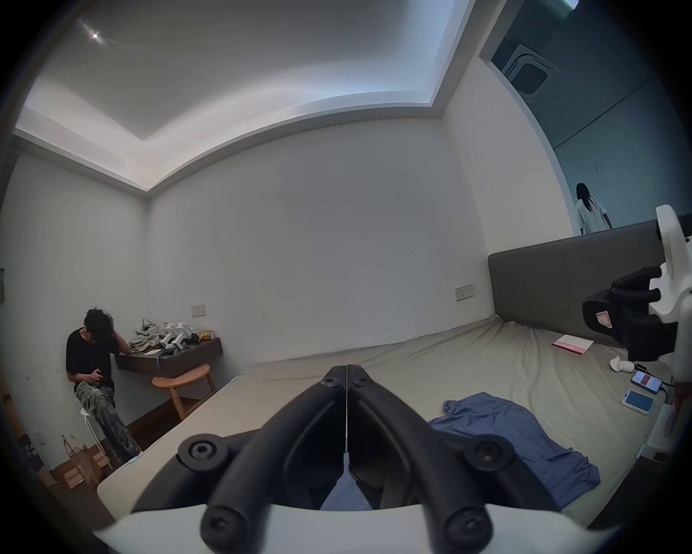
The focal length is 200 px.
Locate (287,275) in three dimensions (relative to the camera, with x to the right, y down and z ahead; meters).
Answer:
(-0.430, -0.015, 1.452)

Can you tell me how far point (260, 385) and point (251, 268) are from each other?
0.855 m

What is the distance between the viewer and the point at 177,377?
0.902 meters

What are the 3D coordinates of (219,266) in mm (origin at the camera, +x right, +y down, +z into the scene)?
(-1043, -91, 1474)

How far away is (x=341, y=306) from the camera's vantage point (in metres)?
1.435

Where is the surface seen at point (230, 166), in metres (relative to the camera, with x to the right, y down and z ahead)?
(-1.055, -1.018, 1.493)

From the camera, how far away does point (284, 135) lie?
1455 mm

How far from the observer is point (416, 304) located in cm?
141.8

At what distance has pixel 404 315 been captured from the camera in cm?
141.9

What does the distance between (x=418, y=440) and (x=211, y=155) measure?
2185 mm

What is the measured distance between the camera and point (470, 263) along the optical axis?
140.9 cm

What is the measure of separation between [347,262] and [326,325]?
47.6cm

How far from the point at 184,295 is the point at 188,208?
82.8 cm

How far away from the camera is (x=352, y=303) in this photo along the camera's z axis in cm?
143.3

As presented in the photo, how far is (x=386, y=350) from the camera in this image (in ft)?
4.249

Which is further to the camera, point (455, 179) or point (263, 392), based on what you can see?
point (455, 179)

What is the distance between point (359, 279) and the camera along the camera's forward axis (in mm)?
1435

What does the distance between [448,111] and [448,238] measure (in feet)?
3.986

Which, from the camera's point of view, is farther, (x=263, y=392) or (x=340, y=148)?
(x=340, y=148)

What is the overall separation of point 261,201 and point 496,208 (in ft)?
5.901
